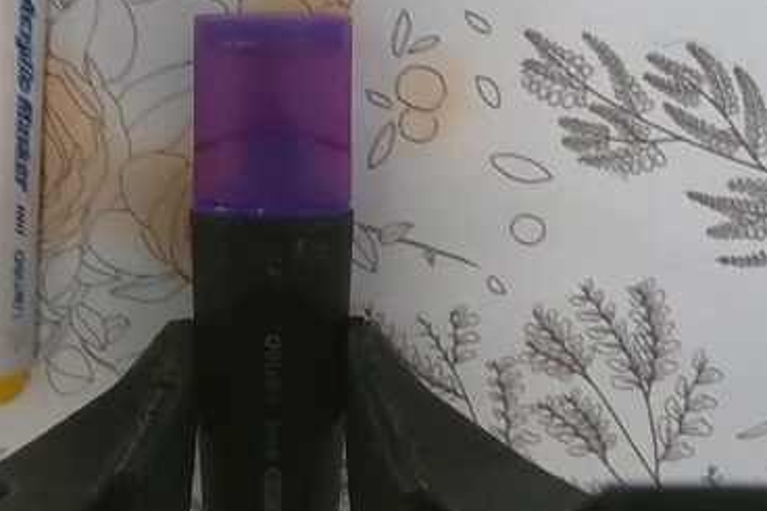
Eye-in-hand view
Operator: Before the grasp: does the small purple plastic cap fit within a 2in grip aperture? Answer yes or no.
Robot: Yes
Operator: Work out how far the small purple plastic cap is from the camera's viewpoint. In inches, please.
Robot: 5.0in
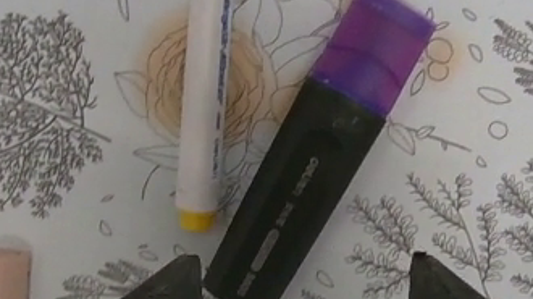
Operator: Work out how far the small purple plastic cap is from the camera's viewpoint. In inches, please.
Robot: 7.3in
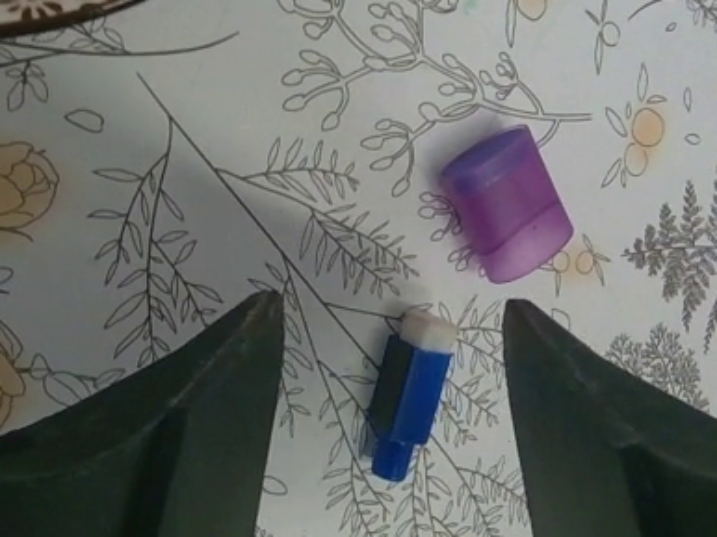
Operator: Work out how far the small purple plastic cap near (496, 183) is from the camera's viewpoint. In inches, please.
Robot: 6.8in
